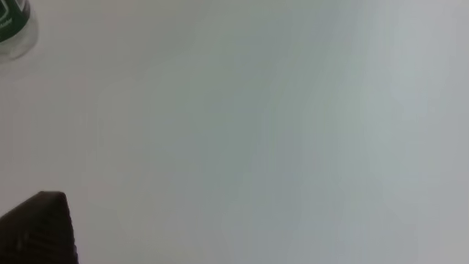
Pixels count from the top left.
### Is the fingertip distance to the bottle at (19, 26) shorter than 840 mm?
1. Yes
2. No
1

